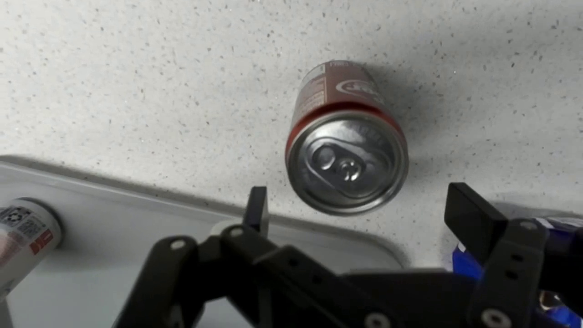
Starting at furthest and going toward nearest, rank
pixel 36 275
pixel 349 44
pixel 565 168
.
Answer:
pixel 36 275 > pixel 565 168 > pixel 349 44

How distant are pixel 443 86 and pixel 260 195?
161mm

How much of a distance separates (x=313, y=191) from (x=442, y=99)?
13.8 cm

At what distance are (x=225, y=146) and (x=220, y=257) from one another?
0.16 m

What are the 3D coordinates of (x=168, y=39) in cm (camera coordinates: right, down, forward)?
(-8.7, -8.3, 22.9)

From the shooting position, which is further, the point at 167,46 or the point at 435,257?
the point at 435,257

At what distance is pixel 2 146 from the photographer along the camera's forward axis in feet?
0.92

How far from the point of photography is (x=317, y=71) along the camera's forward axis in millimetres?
213

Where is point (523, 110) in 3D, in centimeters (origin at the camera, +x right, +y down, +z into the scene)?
(16.3, -3.6, 23.7)

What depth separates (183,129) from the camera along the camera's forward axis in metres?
0.26

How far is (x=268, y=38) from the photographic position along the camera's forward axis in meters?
0.23

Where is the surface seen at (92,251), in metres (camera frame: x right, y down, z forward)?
(-0.195, 0.088, 0.321)

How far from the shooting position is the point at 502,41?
0.22 metres

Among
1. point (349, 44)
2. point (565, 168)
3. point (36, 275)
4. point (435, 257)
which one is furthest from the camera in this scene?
point (36, 275)

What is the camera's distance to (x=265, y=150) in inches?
10.40

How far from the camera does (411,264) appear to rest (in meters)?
0.31

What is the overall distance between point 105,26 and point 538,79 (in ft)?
0.98

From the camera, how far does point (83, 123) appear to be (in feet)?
0.86

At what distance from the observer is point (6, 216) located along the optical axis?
26.9 cm

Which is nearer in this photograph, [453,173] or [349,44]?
[349,44]

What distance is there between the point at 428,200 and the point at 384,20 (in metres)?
0.15

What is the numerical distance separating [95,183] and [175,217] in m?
0.07

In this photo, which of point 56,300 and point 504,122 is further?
point 56,300
